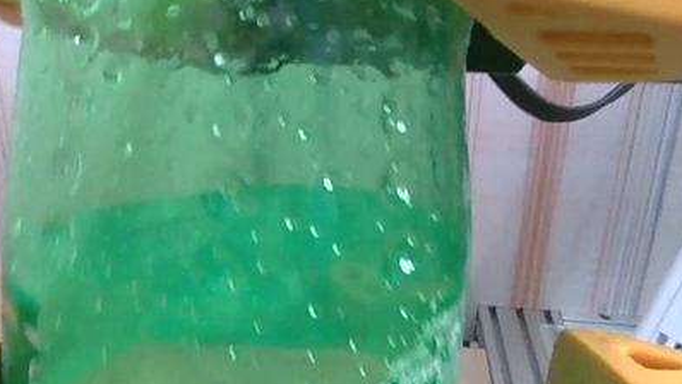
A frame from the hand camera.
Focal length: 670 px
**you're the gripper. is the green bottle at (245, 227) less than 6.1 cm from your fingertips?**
yes

